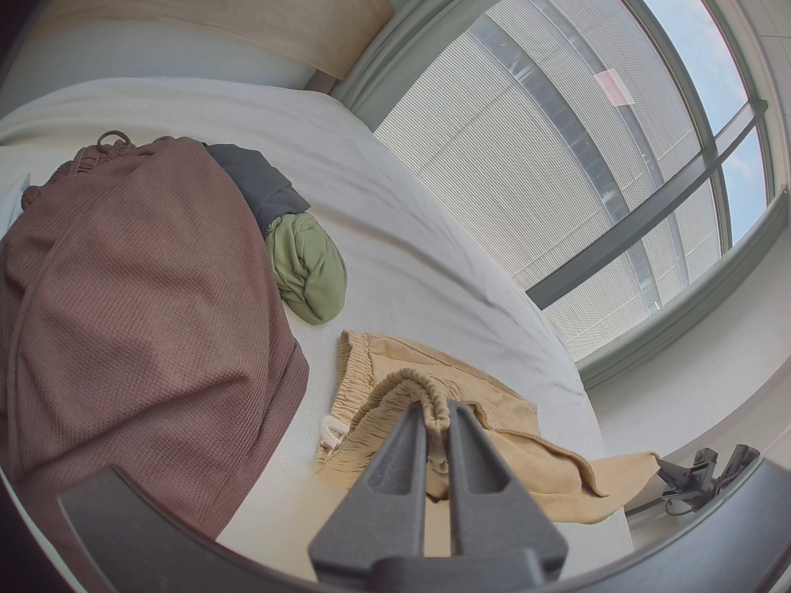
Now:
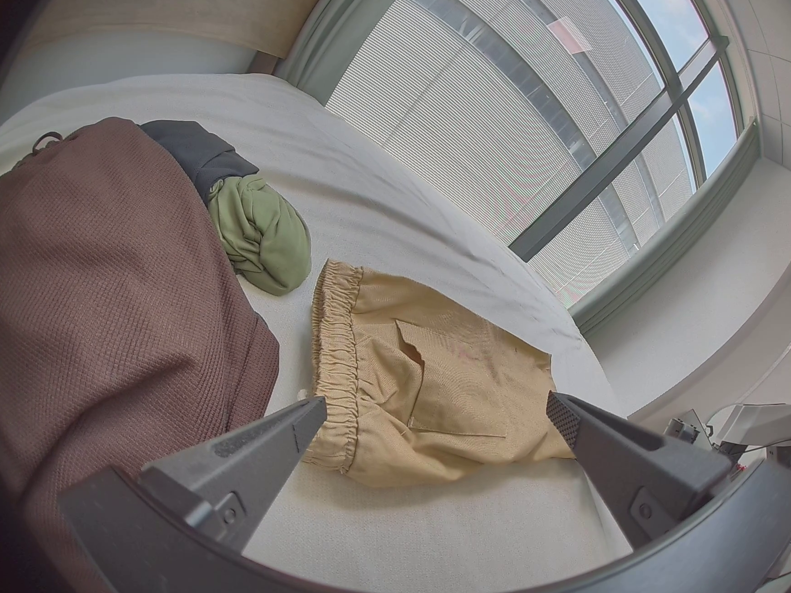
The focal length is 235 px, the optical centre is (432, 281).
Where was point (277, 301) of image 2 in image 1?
[312, 329]
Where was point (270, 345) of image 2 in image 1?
[303, 369]
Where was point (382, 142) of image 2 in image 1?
[423, 173]
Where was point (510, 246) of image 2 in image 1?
[529, 291]
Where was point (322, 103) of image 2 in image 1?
[371, 129]
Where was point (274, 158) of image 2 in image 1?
[322, 188]
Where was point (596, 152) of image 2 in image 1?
[629, 205]
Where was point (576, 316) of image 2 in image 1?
[584, 369]
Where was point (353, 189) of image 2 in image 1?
[389, 227]
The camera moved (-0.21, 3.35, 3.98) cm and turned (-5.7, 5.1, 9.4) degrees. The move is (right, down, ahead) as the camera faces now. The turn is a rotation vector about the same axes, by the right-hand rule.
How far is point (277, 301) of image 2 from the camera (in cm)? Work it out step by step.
Match in image 1: (312, 329)
Lens distortion: too large to triangulate
Depth by eye ≈ 18.8 cm
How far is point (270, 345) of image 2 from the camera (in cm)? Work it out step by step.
Match in image 1: (303, 369)
Lens distortion: too large to triangulate
Depth by eye ≈ 15.2 cm
